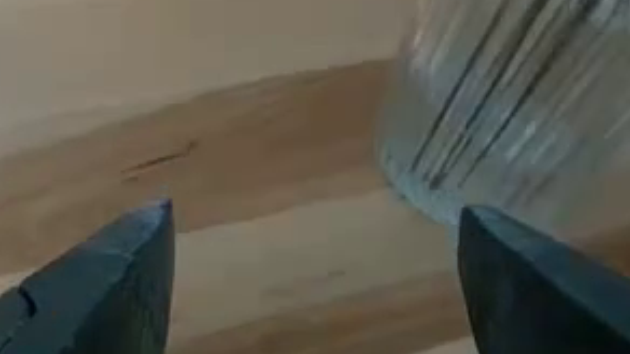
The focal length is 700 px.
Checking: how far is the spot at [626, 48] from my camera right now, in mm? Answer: 132 mm
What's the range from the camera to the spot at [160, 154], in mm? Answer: 200 mm
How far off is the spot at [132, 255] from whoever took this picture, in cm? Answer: 8.2 cm
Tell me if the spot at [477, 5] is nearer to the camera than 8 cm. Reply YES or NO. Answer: NO
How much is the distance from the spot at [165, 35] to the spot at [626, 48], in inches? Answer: 5.5 in
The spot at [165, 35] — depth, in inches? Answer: 8.7 in
